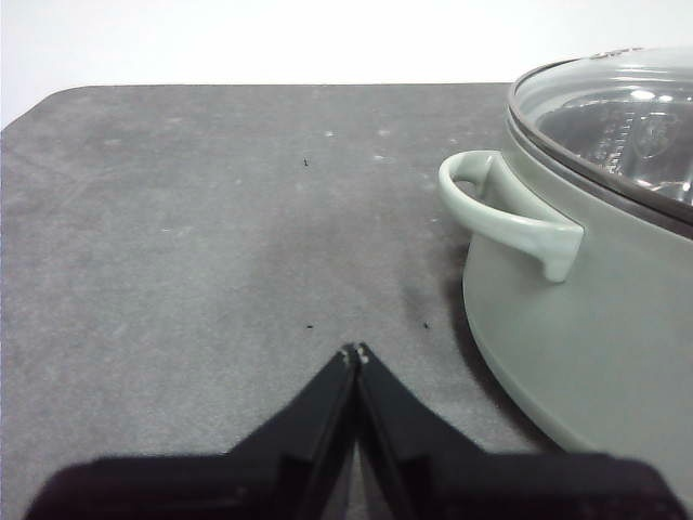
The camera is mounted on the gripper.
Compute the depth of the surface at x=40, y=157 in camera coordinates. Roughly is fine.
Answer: Somewhere near 0.48 m.
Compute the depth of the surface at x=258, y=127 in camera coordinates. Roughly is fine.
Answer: Somewhere near 0.56 m.
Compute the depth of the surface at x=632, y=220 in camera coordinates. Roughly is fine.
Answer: Somewhere near 0.16 m.
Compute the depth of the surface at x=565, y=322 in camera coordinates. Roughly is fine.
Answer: Somewhere near 0.19 m.
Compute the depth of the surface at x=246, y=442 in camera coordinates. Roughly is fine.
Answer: Somewhere near 0.08 m.
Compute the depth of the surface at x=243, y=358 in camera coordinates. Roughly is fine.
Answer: Somewhere near 0.28 m.
